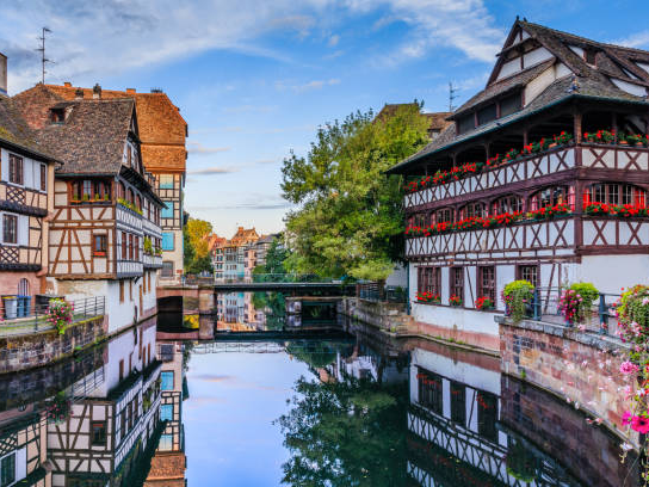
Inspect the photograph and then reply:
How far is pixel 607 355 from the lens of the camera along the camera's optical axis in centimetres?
1059

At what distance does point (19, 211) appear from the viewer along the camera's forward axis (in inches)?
849

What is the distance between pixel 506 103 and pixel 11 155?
18867 mm

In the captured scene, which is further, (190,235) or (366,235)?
(190,235)

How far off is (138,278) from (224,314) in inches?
705

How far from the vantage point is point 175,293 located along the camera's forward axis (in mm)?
41282

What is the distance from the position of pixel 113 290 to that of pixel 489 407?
710 inches

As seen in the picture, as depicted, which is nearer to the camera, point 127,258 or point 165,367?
point 165,367

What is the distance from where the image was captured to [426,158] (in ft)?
83.1

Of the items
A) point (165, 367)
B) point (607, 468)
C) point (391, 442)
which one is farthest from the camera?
point (165, 367)

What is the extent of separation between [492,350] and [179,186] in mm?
31684

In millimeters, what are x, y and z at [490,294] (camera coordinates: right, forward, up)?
(6302, 21359, -1920)

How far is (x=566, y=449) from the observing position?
10.6 m

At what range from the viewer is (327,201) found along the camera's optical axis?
3042cm

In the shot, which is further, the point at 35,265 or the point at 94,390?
the point at 35,265

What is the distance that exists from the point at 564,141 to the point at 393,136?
14749 mm

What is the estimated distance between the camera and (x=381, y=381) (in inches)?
718

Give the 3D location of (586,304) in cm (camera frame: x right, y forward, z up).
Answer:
(615, 1326, -144)

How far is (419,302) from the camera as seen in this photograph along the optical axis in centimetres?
2672

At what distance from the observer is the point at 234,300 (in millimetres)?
74688

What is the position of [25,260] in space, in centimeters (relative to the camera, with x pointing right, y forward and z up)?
(-1175, 2219, -68)

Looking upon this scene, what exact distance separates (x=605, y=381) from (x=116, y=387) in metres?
13.0

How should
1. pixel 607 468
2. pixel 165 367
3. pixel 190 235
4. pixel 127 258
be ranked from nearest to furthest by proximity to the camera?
pixel 607 468, pixel 165 367, pixel 127 258, pixel 190 235
